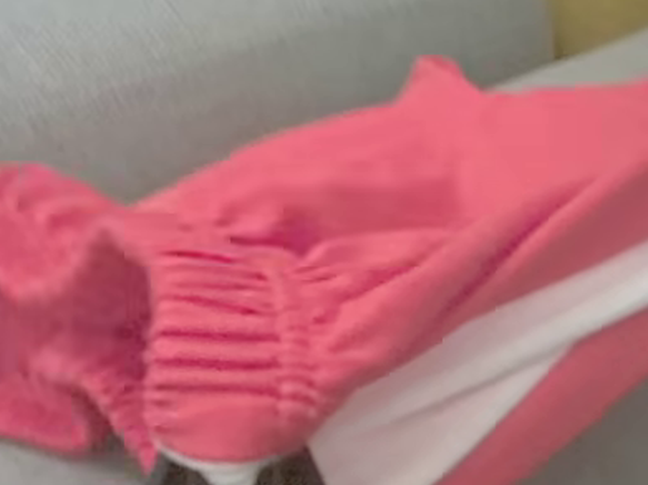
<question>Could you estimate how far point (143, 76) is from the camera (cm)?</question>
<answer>41.7 centimeters</answer>
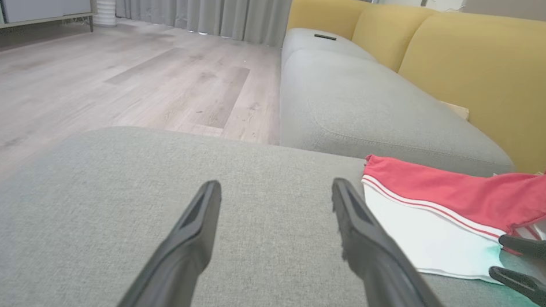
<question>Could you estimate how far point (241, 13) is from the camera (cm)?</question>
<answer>344.7 centimeters</answer>
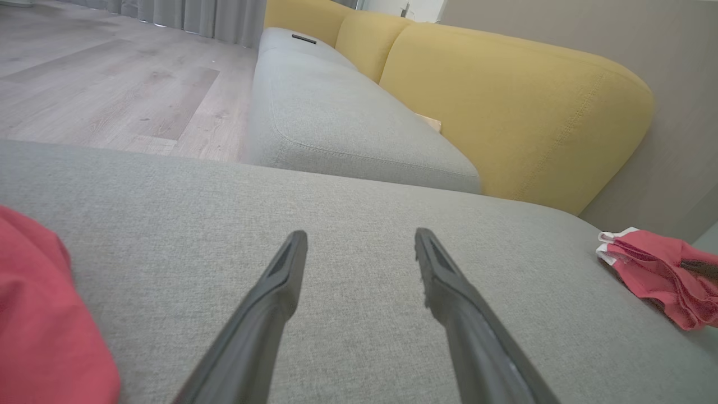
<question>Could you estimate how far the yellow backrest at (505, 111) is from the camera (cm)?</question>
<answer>72.8 centimeters</answer>
